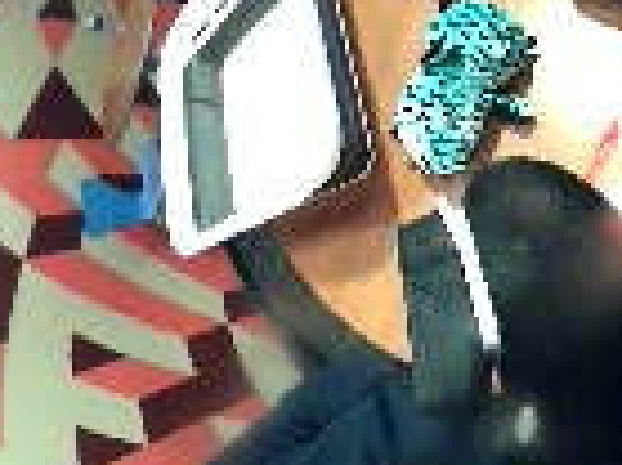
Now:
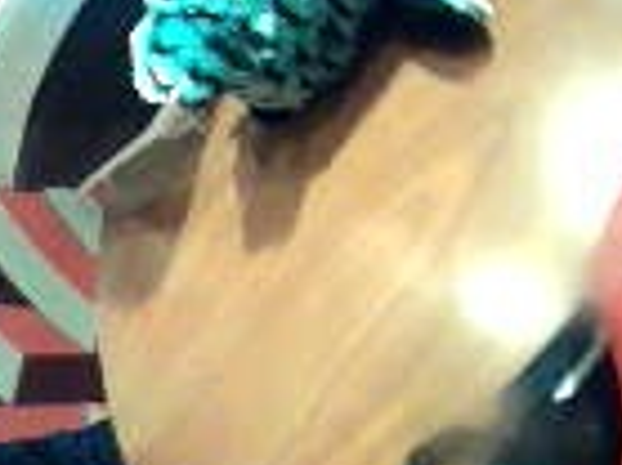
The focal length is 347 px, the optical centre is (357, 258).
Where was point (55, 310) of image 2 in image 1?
[145, 351]
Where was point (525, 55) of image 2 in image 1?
[548, 123]
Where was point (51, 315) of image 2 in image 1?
[143, 356]
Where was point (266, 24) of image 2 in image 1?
[469, 136]
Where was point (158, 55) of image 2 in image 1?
[436, 156]
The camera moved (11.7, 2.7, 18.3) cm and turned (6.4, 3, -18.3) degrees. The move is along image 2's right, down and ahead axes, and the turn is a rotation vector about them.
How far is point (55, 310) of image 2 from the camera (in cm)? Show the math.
In image 1: (145, 351)
Lens distortion: too large to triangulate
Depth by eye: about 119.3 cm
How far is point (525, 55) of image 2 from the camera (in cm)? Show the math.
In image 1: (548, 123)
Lens distortion: too large to triangulate
Depth by eye: about 8.2 cm
